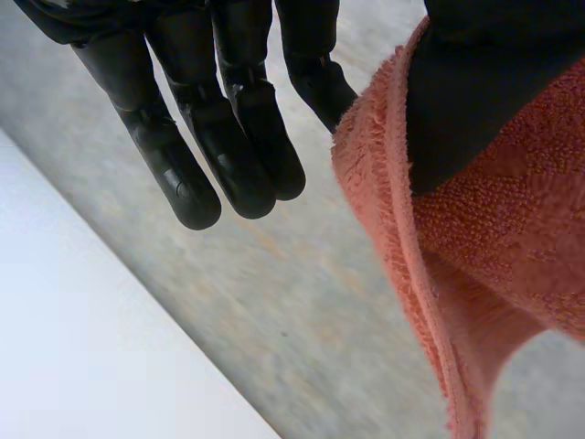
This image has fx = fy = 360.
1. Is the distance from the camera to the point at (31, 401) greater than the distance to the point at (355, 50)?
No
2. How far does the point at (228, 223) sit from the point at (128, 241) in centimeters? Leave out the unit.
22.2
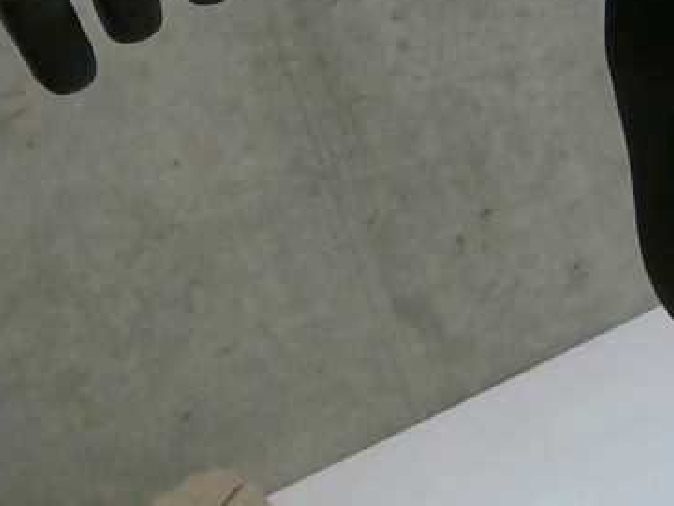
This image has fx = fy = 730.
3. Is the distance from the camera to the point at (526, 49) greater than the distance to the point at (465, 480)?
Yes
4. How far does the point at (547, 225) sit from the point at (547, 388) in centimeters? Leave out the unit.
17.1
